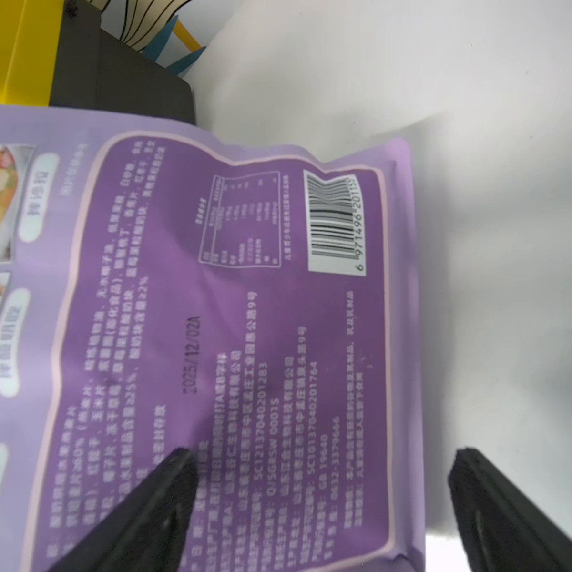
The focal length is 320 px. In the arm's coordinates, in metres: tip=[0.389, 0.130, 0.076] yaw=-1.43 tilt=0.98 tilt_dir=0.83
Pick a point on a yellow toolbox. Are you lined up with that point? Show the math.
Yellow toolbox: pixel (7, 49)
Spot straight below the gripper: (370, 450)
Offset right in the picture ~ -0.253 m
Offset up in the picture ~ 0.248 m
Picture right, in the arm's axes = (cos(yaw), sin(yaw)) = (cos(-1.43), sin(-1.43)) = (0.140, -0.990)
Picture up, in the arm's axes = (-sin(yaw), cos(yaw)) = (0.990, 0.140)
Move = offset right * picture right + offset up * picture up = -0.253 * (0.140, -0.990) + 0.248 * (0.990, 0.140) = (0.210, 0.285) m
Goal = tip + move = (0.389, 0.130) + (0.210, 0.285) = (0.599, 0.415) m
Length of the move = sqrt(0.210**2 + 0.285**2) = 0.354 m
Lined up (within 0.02 m)? 0.354 >= 0.02, so no
